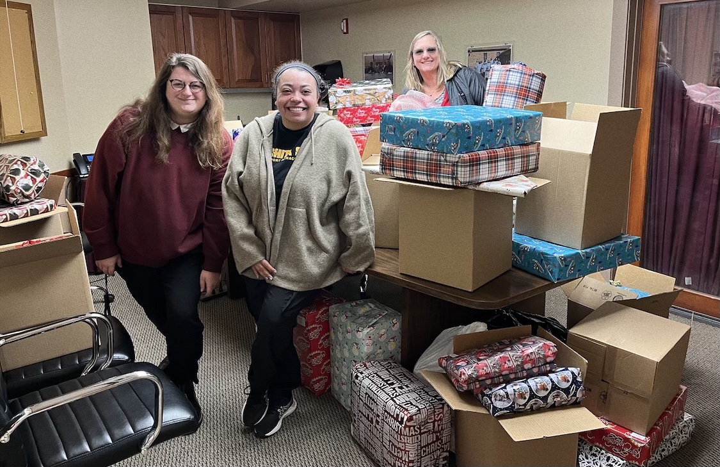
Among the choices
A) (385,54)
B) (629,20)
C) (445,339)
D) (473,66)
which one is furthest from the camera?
(385,54)

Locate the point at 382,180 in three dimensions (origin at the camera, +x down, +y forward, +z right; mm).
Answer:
(-173, 1910, 74)

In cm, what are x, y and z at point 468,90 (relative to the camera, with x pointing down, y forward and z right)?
(-74, 300, 56)

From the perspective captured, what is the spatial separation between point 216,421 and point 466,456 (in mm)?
1005

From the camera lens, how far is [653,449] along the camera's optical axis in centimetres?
193

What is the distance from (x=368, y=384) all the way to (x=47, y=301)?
1167 millimetres

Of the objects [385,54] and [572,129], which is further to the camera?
[385,54]

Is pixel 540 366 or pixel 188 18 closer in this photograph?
pixel 540 366

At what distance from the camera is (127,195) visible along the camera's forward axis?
7.00 feet

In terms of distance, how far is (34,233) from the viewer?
2.25 meters

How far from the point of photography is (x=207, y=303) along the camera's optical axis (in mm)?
3580

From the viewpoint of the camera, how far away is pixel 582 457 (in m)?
1.95

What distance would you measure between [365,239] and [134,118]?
0.97 meters

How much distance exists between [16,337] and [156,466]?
725 mm

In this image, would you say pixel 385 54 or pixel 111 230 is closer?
pixel 111 230

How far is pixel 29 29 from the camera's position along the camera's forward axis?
3783mm

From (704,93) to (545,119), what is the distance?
161 centimetres

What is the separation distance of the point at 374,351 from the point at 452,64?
5.73 ft

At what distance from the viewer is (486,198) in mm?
1783

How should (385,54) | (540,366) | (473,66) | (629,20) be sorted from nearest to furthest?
(540,366)
(629,20)
(473,66)
(385,54)

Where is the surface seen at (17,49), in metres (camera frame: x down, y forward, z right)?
(-1.17, 3.68, -2.17)

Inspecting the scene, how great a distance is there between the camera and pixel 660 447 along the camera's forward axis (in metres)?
1.98

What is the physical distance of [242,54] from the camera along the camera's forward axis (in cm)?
591
